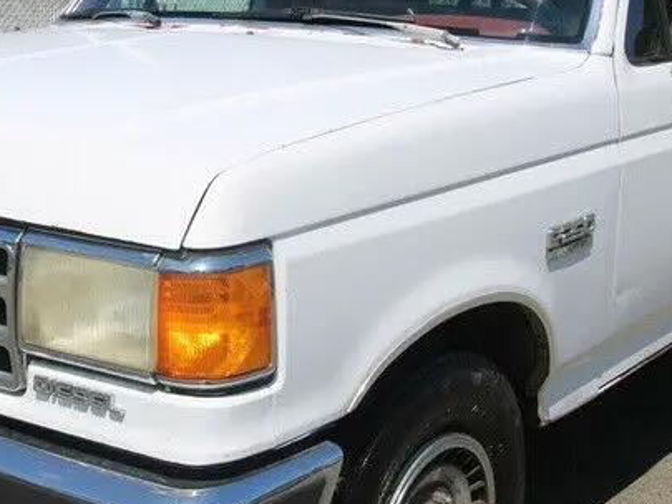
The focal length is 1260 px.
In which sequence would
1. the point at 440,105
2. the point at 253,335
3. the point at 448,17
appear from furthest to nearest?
1. the point at 448,17
2. the point at 440,105
3. the point at 253,335

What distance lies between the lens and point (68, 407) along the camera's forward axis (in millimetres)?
2349

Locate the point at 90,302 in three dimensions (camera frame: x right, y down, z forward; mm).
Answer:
(-451, 93, 2276)

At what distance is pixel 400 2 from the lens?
3789 mm

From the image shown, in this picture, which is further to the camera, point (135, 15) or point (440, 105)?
point (135, 15)

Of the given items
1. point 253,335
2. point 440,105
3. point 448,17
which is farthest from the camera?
point 448,17

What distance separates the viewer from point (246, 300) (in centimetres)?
225

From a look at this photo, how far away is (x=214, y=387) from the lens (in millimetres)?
2248

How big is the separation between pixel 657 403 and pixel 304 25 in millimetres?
2476

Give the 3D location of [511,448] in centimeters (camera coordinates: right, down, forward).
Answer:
(43, 49, 318)

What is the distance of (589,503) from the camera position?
4.25m

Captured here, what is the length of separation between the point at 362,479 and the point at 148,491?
0.55 meters

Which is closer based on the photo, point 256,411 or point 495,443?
point 256,411

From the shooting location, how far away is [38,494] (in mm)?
2305

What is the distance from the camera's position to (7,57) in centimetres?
320

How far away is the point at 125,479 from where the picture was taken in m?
2.29

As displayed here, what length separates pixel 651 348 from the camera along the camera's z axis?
12.9 feet

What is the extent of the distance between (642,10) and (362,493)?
1790 millimetres

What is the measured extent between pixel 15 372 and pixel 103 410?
0.69 feet

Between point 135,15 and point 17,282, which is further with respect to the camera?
point 135,15

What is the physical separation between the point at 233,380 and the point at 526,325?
1131mm

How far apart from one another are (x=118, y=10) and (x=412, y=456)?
2.00 meters

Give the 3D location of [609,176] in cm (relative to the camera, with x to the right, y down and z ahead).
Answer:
(71, -20, 335)
